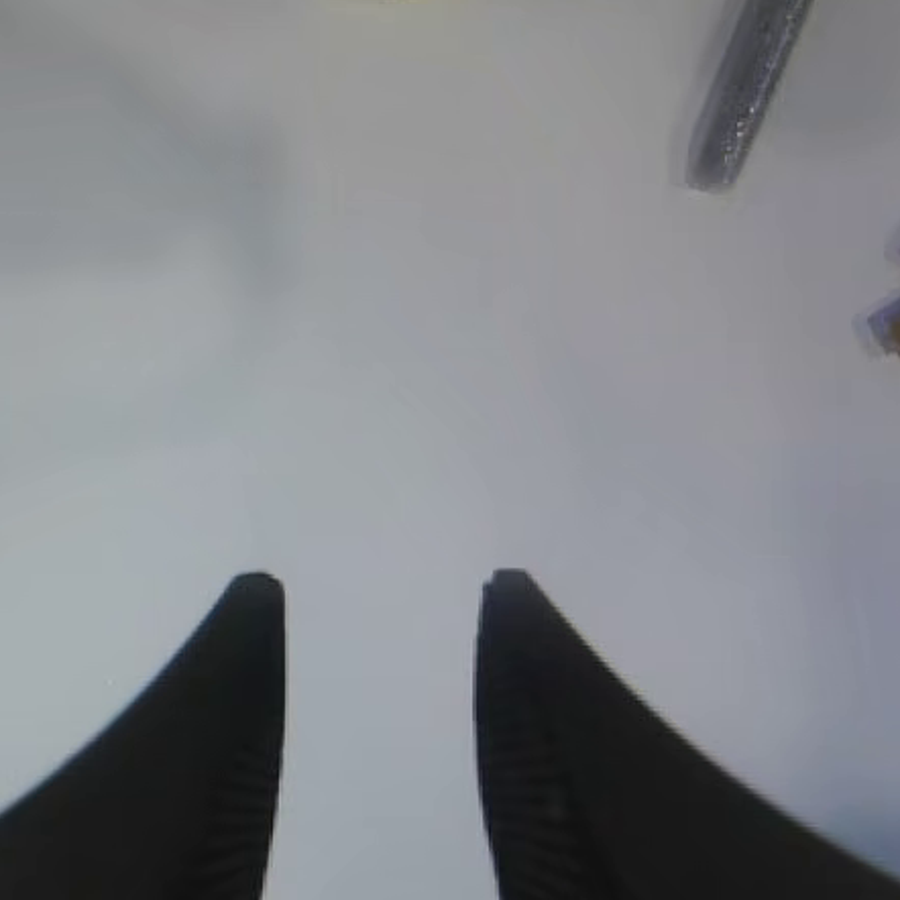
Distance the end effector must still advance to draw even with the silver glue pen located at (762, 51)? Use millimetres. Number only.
242
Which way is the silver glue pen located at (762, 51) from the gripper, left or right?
right
